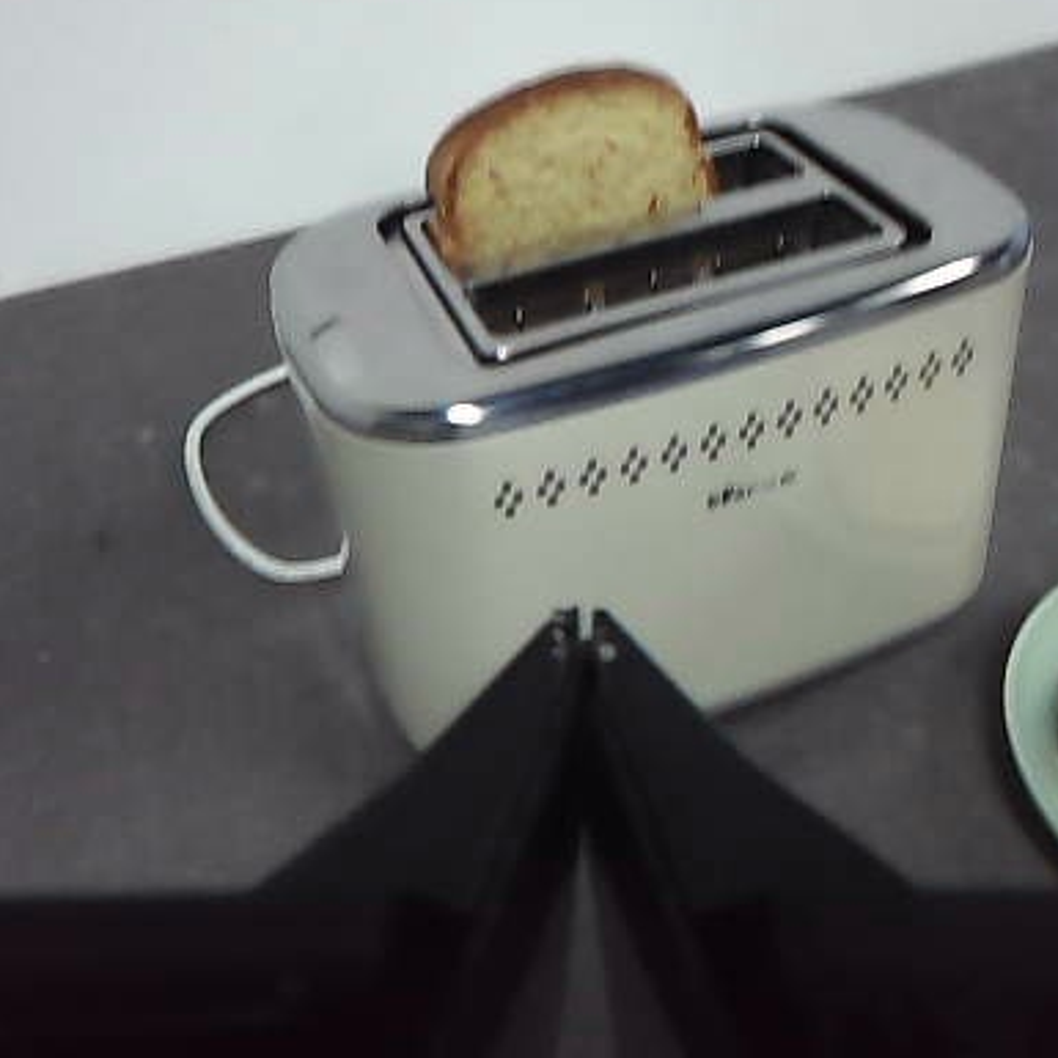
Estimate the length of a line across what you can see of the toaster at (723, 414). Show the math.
True size ≈ 23.0 cm
Edges: (336, 504), (1014, 347)
Apparent size = √((1014 - 336)² + (504 - 347)²) = 696 px
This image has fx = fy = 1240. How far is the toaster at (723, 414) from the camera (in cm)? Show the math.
Depth = focal length · true size / apparent size = 1240 · 23.0 / 696 = 41.0 cm
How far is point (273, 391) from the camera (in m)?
0.69
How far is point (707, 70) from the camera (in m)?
0.90
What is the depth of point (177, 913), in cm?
5.7
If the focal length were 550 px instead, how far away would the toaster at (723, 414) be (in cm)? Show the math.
Depth = focal length · true size / apparent size = 550 · 23.0 / 696 = 18.2 cm
